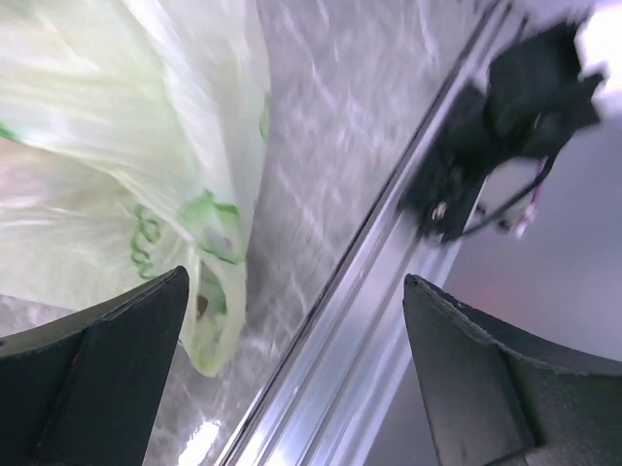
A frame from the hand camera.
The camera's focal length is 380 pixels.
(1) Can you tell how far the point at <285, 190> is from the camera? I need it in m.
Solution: 0.329 metres
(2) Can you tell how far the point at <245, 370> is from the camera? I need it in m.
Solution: 0.279 metres
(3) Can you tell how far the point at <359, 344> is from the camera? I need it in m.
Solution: 0.314 metres
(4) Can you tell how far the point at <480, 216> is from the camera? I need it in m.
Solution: 0.389 metres
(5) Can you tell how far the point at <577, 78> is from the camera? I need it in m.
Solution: 0.255 metres
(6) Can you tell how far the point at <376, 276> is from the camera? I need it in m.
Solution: 0.336 metres
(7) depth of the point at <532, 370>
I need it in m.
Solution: 0.063 metres
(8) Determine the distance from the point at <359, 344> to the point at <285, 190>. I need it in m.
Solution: 0.143 metres
